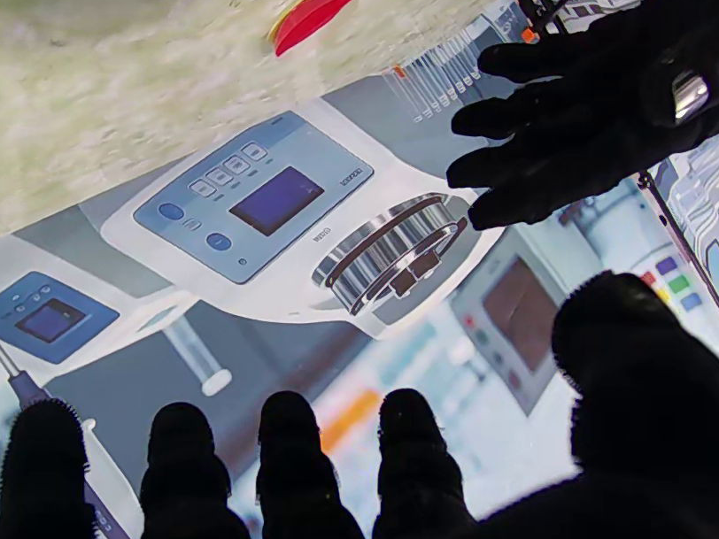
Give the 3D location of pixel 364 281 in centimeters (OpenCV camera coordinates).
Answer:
(0.5, 1.8, 71.6)

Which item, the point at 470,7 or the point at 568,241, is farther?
the point at 568,241

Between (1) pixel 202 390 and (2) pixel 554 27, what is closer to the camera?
(1) pixel 202 390

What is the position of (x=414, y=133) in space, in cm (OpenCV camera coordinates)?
(9.6, -24.7, 89.7)

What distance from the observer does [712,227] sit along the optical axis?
5.503ft

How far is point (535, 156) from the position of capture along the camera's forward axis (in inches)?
9.44

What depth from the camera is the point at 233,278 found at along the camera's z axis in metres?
0.61

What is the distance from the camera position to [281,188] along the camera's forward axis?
692mm

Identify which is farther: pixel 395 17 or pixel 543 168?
pixel 395 17

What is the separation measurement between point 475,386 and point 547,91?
23.49 inches

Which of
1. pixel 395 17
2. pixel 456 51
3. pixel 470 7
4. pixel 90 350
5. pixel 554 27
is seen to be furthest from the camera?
pixel 554 27

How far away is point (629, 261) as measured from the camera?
3.827 feet

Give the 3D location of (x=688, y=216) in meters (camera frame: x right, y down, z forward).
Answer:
(1.001, -0.162, 1.598)

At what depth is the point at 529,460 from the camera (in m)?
0.79

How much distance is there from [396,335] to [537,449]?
1.049 ft

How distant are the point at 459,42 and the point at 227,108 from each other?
74.7cm

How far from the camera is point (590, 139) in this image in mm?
231

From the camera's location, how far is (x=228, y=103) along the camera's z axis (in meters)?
0.50

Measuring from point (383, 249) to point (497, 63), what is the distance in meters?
0.50

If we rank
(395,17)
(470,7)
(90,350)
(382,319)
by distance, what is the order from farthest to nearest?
(470,7) > (382,319) > (395,17) > (90,350)

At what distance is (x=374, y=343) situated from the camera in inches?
27.21

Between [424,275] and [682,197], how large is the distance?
123.6 cm

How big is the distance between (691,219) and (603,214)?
65.6 cm
